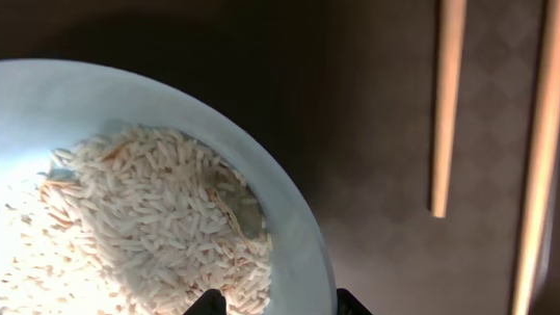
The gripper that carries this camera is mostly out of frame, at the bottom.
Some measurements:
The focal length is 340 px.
<question>In the photo, does the light blue bowl near (22, 107) appear to the left of the hand?</question>
<answer>Yes.</answer>
<question>How far ahead of your fingertips is the light blue bowl near (22, 107), counting only the way the gripper faces (cm)?</question>
<answer>1.3</answer>
<question>As seen by the hand camera, should the hand move up or down to line up on the light blue bowl near (22, 107)?</question>
<answer>up</answer>
